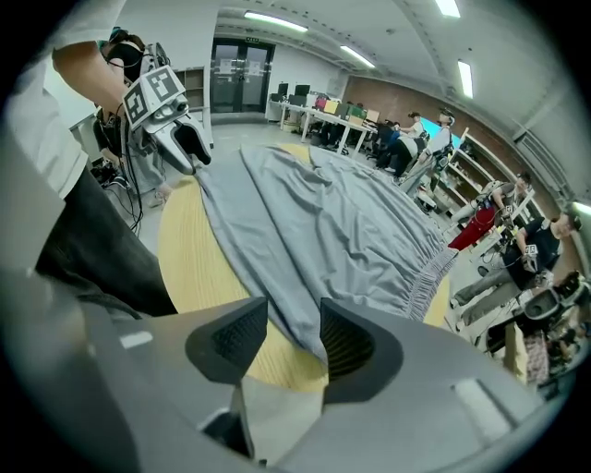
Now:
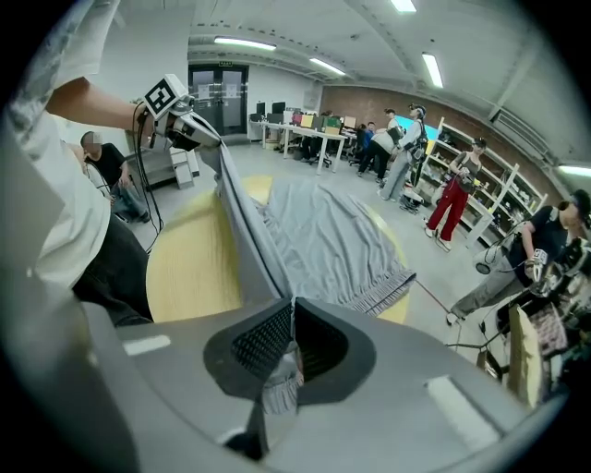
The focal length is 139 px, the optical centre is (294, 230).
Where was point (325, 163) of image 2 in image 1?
[343, 152]
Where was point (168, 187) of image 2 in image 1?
hidden
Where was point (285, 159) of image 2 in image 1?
[303, 143]
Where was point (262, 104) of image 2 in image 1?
[285, 85]
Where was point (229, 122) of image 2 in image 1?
[248, 100]
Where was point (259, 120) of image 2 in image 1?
[280, 101]
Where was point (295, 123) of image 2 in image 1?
[318, 107]
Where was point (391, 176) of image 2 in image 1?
[410, 178]
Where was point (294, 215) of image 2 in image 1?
[343, 185]
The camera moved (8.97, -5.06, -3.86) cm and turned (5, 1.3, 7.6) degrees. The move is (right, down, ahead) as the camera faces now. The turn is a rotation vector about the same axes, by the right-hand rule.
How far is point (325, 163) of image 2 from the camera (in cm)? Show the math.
In image 1: (343, 152)
Lens distortion: too large to triangulate
Depth by eye ≈ 318.4 cm
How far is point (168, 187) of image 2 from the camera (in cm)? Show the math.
In image 1: hidden, so can't triangulate
Depth by eye ≈ 175.4 cm
